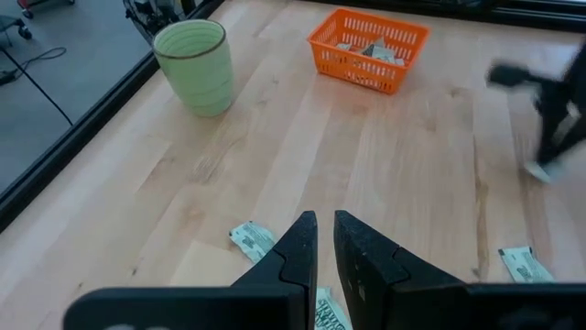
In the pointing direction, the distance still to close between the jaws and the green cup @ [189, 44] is 12.3 in.
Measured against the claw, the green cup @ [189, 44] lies left.
